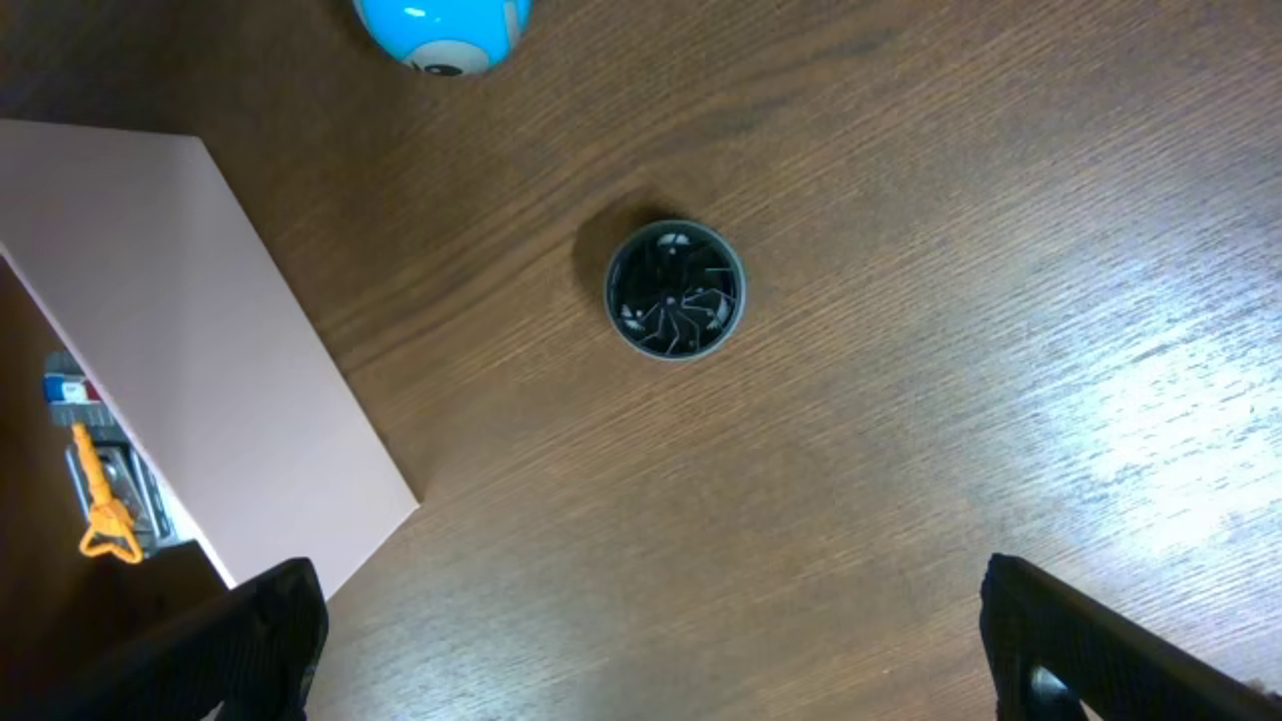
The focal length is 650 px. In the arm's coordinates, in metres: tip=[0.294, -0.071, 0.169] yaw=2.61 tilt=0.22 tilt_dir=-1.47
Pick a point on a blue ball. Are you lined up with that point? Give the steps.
Blue ball: at (447, 37)
Where the gripper would land: (692, 349)
Error right in the image ≈ -0.078 m
Error up in the image ≈ 0.104 m
Image right, in the arm's axes = (cos(yaw), sin(yaw)) = (cos(2.61), sin(2.61)) = (-0.862, 0.507)
Image up, in the arm's axes = (-sin(yaw), cos(yaw)) = (-0.507, -0.862)
Move = error right × image right + error up × image up = -0.078 × (-0.862, 0.507) + 0.104 × (-0.507, -0.862) = (0.015, -0.129) m
Target = tip + move = (0.294, -0.071) + (0.015, -0.129) = (0.309, -0.200) m
Length of the move = √(0.015² + (-0.129)²) = 0.130 m
Lined up (within 0.02 m)? 0.130 ≥ 0.02, so no
